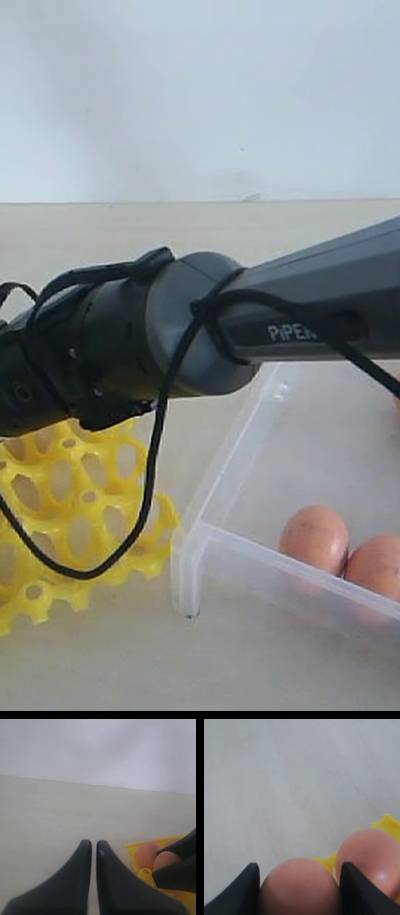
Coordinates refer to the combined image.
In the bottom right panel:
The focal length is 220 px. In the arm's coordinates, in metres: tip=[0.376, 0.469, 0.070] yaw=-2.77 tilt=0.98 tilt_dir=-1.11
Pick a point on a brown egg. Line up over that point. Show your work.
Brown egg: at (299, 899)
Where the gripper would land: (300, 878)
Offset right in the picture ~ 0.002 m
Offset up in the picture ~ -0.017 m
Picture right, in the arm's axes = (cos(yaw), sin(yaw)) = (cos(-2.77), sin(-2.77)) = (-0.932, -0.363)
Picture up, in the arm's axes = (-sin(yaw), cos(yaw)) = (0.363, -0.932)
Move = offset right * picture right + offset up * picture up = 0.002 * (-0.932, -0.363) + (-0.017) * (0.363, -0.932) = (-0.008, 0.015) m
New position = tip + move = (0.376, 0.469) + (-0.008, 0.015) = (0.368, 0.484) m
Length of the move = sqrt((-0.008)**2 + 0.015**2) = 0.017 m
Lined up before moving (within 0.02 m)? 0.017 < 0.02, so yes
